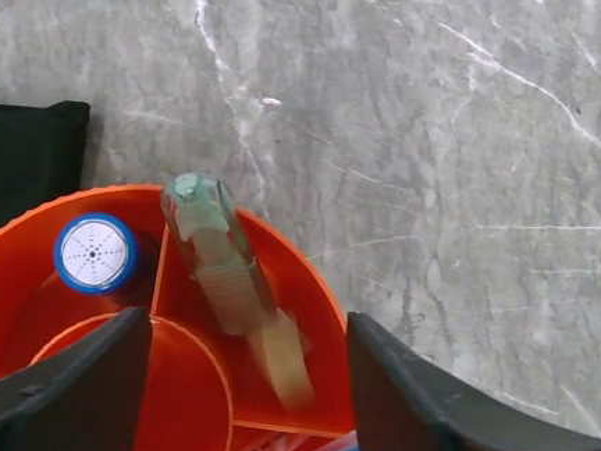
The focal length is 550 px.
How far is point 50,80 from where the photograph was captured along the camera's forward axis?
0.274m

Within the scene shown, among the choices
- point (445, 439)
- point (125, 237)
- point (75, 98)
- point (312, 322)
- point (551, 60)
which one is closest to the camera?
point (445, 439)

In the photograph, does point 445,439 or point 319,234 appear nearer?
point 445,439

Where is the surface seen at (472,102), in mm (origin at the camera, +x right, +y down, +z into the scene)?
(90, -64, 294)

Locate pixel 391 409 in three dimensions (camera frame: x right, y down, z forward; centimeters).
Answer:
(1.6, 3.2, 9.4)

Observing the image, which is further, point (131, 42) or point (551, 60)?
point (551, 60)

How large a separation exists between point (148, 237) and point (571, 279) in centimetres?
21.8

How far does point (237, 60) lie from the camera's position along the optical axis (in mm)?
285

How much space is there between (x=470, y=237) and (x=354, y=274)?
0.064 meters

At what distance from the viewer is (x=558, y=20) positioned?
0.305 metres

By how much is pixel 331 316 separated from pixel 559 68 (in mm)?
206

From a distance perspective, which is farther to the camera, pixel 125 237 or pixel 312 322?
pixel 312 322

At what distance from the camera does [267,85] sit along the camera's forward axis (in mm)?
285

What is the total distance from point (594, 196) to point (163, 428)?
0.817ft

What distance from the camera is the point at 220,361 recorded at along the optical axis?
16.2 centimetres

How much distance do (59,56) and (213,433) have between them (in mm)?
214

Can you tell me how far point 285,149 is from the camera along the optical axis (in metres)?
0.281

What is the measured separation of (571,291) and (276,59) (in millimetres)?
195

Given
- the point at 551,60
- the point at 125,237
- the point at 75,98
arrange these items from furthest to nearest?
1. the point at 551,60
2. the point at 75,98
3. the point at 125,237

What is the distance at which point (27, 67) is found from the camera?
27.4 centimetres

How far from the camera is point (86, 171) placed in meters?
0.270

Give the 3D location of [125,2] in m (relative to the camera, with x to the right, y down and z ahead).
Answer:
(-0.091, -0.115, 0.283)

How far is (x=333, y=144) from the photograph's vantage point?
0.284 m
